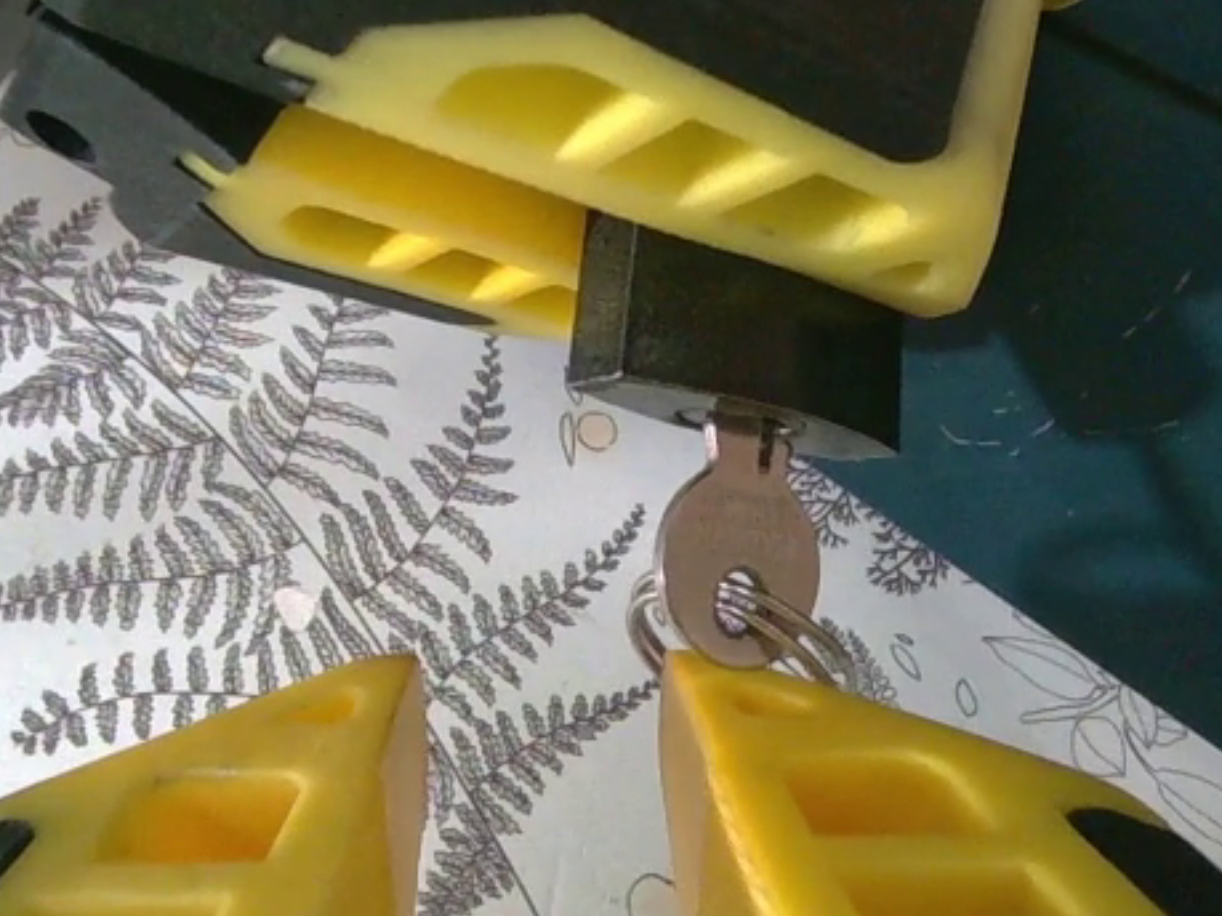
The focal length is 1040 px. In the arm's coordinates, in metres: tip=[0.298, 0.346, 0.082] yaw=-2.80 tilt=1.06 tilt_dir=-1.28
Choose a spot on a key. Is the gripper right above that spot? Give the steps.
Key: pixel (733, 528)
Spot straight below the gripper: (505, 828)
Gap right in the image ≈ 0.013 m
Gap up in the image ≈ 0.008 m
Image right, in the arm's axes = (cos(yaw), sin(yaw)) = (cos(-2.80), sin(-2.80)) = (-0.942, -0.335)
Image up, in the arm's axes = (-sin(yaw), cos(yaw)) = (0.335, -0.942)
Move = gap right * image right + gap up * image up = 0.013 * (-0.942, -0.335) + 0.008 * (0.335, -0.942) = (-0.010, -0.012) m
Goal = tip + move = (0.298, 0.346) + (-0.010, -0.012) = (0.288, 0.334) m
Distance to move = sqrt((-0.010)^2 + (-0.012)^2) = 0.016 m
Lined up (within 0.02 m)? 0.016 < 0.02, so yes
